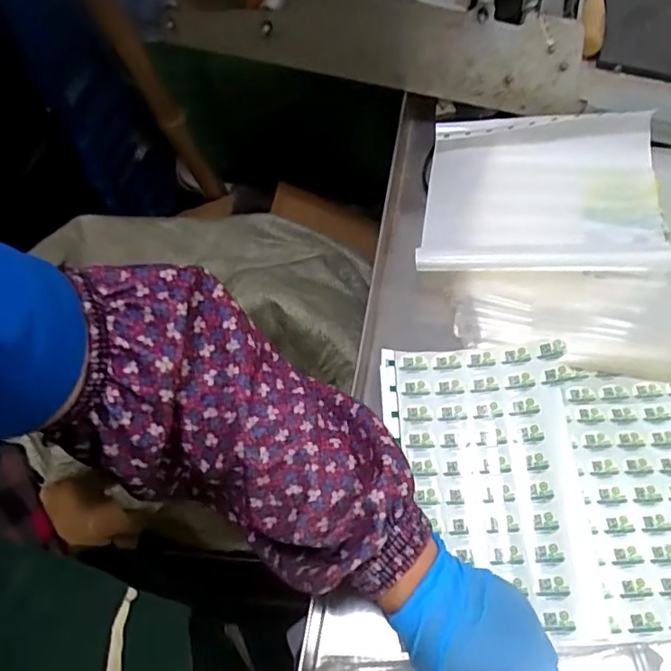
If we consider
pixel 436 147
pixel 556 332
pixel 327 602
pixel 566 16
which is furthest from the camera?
pixel 436 147

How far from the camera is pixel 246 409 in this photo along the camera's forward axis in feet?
1.035

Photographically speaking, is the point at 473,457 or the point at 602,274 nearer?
the point at 473,457

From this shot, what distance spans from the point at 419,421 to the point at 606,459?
14.4cm

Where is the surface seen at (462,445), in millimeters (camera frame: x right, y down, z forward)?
(96, 84, 435)

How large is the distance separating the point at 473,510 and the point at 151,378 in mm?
247

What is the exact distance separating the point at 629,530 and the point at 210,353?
31.7 cm

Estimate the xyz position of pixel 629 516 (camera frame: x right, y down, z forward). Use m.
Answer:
(0.212, 0.131, 0.408)

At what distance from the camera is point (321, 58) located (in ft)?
2.443

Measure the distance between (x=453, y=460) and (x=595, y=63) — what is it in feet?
1.581

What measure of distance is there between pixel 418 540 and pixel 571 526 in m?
0.138

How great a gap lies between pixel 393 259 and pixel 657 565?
0.343m

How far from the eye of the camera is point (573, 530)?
396 millimetres

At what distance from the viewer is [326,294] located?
0.647m

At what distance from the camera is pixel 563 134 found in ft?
1.950

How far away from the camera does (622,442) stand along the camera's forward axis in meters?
0.440

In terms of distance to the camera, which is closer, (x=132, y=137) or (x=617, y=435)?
(x=617, y=435)

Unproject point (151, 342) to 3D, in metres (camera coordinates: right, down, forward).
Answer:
(-0.093, 0.004, 0.300)

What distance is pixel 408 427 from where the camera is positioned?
439mm

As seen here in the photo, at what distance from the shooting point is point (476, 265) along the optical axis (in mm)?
508

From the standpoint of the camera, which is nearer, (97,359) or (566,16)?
(97,359)

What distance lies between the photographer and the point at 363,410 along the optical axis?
14.22 inches

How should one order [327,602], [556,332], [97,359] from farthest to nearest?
1. [556,332]
2. [327,602]
3. [97,359]
